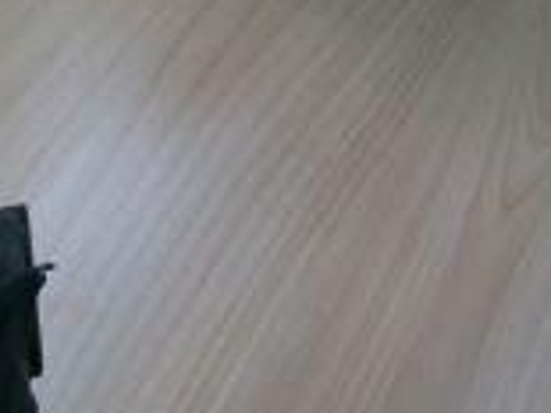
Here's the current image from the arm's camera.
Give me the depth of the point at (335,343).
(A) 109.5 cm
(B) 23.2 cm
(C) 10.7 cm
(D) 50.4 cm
(B) 23.2 cm
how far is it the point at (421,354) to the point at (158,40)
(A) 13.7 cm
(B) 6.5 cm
(A) 13.7 cm
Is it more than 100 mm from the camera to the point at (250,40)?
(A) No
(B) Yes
(B) Yes
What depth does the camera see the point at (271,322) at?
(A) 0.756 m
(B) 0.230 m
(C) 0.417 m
(B) 0.230 m
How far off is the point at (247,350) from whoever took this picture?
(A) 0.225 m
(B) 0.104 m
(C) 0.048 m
(A) 0.225 m
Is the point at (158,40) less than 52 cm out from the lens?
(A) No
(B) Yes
(B) Yes
